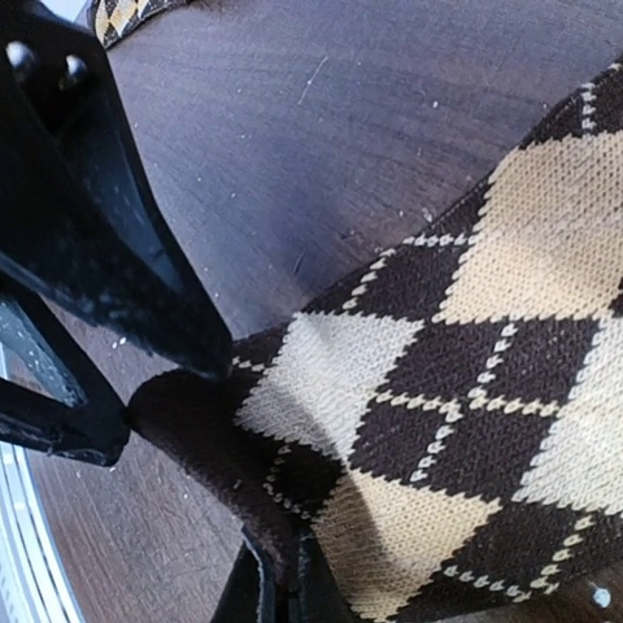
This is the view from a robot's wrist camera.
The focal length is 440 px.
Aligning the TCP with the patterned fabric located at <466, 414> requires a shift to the right.
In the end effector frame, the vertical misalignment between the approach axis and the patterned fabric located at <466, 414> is 4.1cm up.
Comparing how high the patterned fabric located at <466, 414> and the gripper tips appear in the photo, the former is higher.
